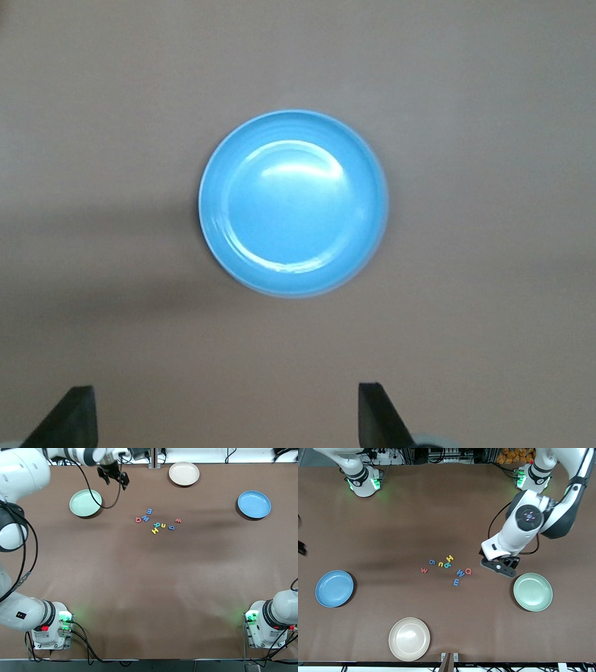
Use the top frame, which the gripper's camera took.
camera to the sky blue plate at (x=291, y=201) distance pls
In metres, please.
Depth: 0.490 m.
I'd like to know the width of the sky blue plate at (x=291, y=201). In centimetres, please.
About 20.1 cm, judging by the image.
